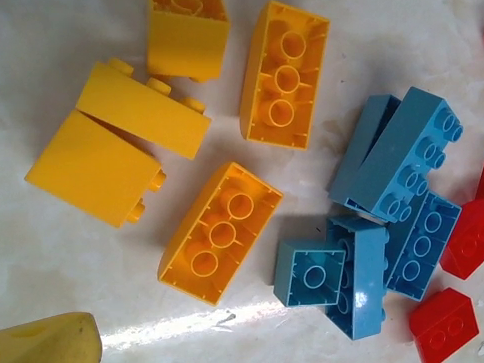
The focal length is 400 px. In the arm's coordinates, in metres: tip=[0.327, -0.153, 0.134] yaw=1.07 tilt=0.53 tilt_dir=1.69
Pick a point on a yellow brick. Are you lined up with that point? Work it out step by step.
Yellow brick: at (89, 168)
Going straight down, the gripper lands at: (201, 233)
Error right in the image ≈ -0.045 m
Error up in the image ≈ 0.034 m
Image right, in the arm's axes = (cos(yaw), sin(yaw)) = (cos(1.07), sin(1.07)) = (0.480, 0.877)
Image up, in the arm's axes = (-sin(yaw), cos(yaw)) = (-0.877, 0.480)
Move = error right * image right + error up * image up = -0.045 * (0.480, 0.877) + 0.034 * (-0.877, 0.480) = (-0.051, -0.023) m
Goal = tip + move = (0.327, -0.153) + (-0.051, -0.023) = (0.276, -0.176) m
Length of the move = sqrt((-0.051)^2 + (-0.023)^2) = 0.056 m
Lined up (within 0.02 m)? 0.056 >= 0.02, so no
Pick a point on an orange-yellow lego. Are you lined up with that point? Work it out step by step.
Orange-yellow lego: at (189, 24)
Going straight down, the gripper lands at: (201, 233)
Error right in the image ≈ -0.005 m
Error up in the image ≈ 0.091 m
Image right, in the arm's axes = (cos(yaw), sin(yaw)) = (cos(1.07), sin(1.07)) = (0.480, 0.877)
Image up, in the arm's axes = (-sin(yaw), cos(yaw)) = (-0.877, 0.480)
Move = error right * image right + error up * image up = -0.005 * (0.480, 0.877) + 0.091 * (-0.877, 0.480) = (-0.082, 0.039) m
Goal = tip + move = (0.327, -0.153) + (-0.082, 0.039) = (0.245, -0.114) m
Length of the move = sqrt((-0.082)^2 + 0.039^2) = 0.091 m
Lined up (within 0.02 m)? 0.091 >= 0.02, so no
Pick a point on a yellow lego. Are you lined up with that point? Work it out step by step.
Yellow lego: at (233, 208)
Going straight down, the gripper lands at: (201, 233)
Error right in the image ≈ 0.016 m
Error up in the image ≈ 0.010 m
Image right, in the arm's axes = (cos(yaw), sin(yaw)) = (cos(1.07), sin(1.07)) = (0.480, 0.877)
Image up, in the arm's axes = (-sin(yaw), cos(yaw)) = (-0.877, 0.480)
Move = error right * image right + error up * image up = 0.016 * (0.480, 0.877) + 0.010 * (-0.877, 0.480) = (-0.001, 0.019) m
Goal = tip + move = (0.327, -0.153) + (-0.001, 0.019) = (0.326, -0.134) m
Length of the move = sqrt((-0.001)^2 + 0.019^2) = 0.019 m
Lined up (within 0.02 m)? 0.019 < 0.02, so yes
